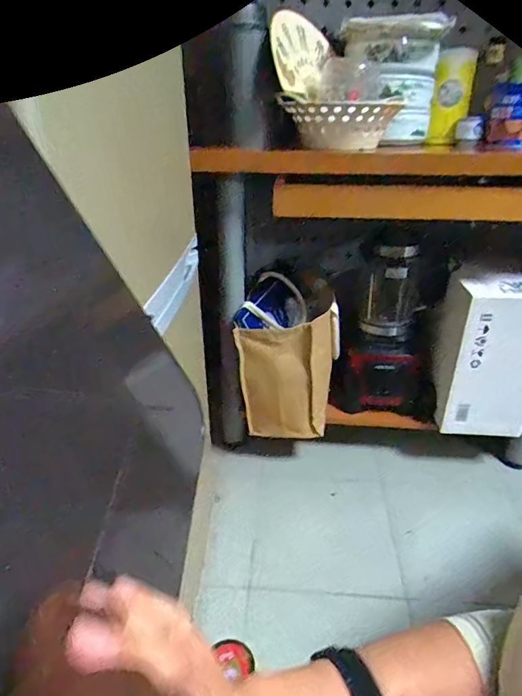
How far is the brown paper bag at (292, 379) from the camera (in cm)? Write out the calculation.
Endpoints: (319, 315), (318, 438)
Actual size ≈ 30.2 cm
Apparent size = √((319 − 318)² + (438 − 315)²) = 123 px
Focal length ≈ 450 px
Depth = focal length × actual size ÷ apparent size = 450 × 30.2 ÷ 123 = 110.5 cm
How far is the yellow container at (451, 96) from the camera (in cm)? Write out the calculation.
Endpoints: (459, 47), (443, 145)
Actual size ≈ 23.9 cm
Apparent size = √((459 − 443)² + (145 − 47)²) = 99 px
Depth = focal length × actual size ÷ apparent size = 450 × 23.9 ÷ 99 = 108.6 cm
